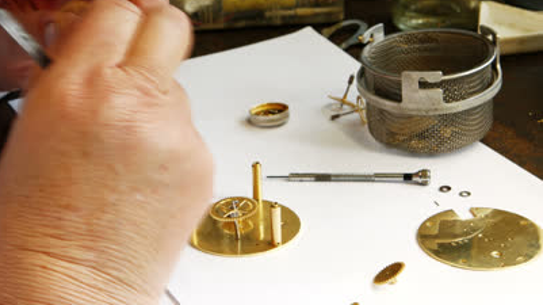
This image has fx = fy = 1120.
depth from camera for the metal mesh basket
63.8 cm

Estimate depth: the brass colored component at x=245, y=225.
62.0 cm

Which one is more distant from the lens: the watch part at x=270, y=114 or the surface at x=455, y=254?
The watch part at x=270, y=114

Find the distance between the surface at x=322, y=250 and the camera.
59.4 cm

